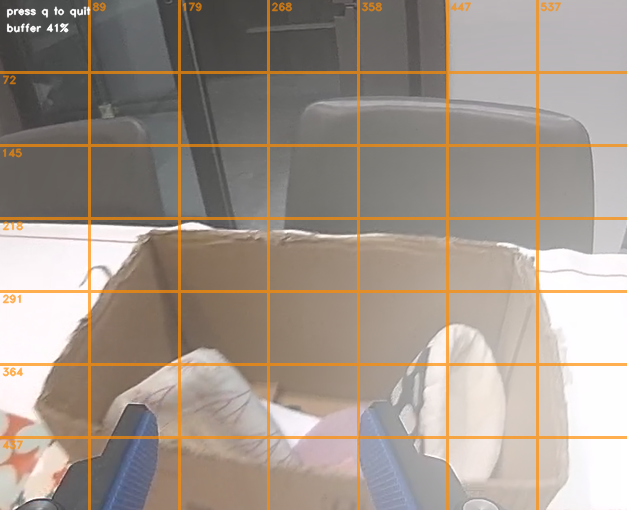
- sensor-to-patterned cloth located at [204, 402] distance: 24.8 centimeters.
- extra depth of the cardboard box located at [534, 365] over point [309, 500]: 4.0 centimeters.
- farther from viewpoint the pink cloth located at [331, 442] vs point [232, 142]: Point [232, 142].
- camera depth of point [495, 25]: 109.2 centimeters.
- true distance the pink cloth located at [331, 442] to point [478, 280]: 12.6 centimeters.
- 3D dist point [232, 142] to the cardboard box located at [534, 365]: 247.1 centimeters.
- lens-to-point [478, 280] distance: 28.0 centimeters.
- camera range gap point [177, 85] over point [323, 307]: 113.9 centimeters.
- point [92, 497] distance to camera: 7.9 centimeters.
